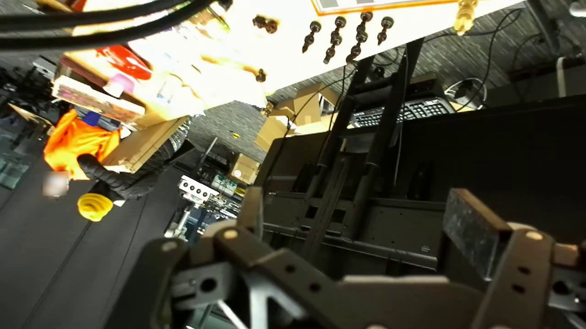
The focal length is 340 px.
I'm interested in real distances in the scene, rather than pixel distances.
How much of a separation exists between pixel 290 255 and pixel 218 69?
3.787 feet

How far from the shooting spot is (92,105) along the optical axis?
191.5cm

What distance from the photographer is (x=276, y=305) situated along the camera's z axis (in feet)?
0.310

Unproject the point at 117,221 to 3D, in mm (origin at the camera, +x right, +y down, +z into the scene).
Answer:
(-2269, 744, 4326)

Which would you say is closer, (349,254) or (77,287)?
(349,254)

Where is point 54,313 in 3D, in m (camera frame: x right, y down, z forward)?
(-2.780, 1.742, 3.903)

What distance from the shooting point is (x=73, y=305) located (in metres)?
3.969

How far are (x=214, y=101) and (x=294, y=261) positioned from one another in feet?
4.602

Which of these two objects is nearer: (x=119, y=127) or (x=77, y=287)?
(x=119, y=127)

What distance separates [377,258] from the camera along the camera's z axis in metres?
1.032

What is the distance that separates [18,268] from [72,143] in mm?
2464

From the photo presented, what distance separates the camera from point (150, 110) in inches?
73.52

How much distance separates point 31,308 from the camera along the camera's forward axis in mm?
3847

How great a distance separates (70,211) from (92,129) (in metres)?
2.182

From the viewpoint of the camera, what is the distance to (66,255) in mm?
4082

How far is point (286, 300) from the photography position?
0.267ft

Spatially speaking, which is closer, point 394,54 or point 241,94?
point 241,94
